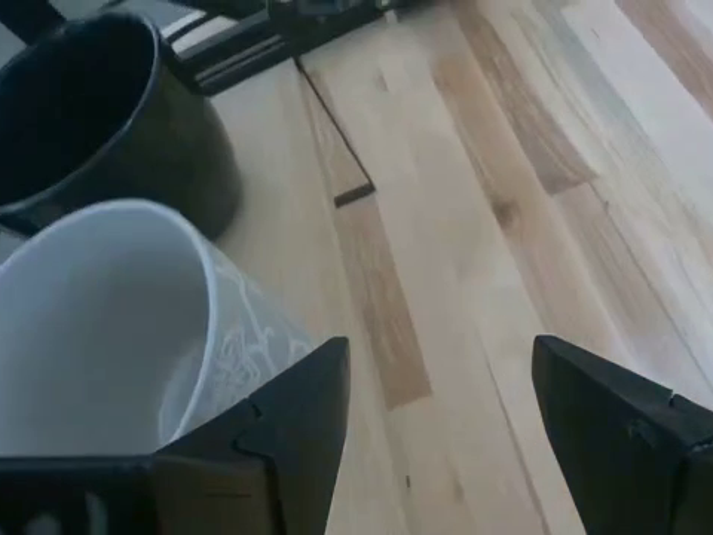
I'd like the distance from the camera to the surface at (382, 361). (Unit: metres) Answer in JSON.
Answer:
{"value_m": 0.361}
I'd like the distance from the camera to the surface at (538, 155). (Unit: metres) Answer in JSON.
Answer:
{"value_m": 0.384}
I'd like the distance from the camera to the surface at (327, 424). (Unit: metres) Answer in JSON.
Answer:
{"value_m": 0.085}
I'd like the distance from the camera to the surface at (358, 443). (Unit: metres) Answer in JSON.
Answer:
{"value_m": 0.191}
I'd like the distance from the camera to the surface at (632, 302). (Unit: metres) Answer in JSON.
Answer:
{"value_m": 0.310}
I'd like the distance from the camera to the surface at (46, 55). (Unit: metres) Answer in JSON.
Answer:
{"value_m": 0.245}
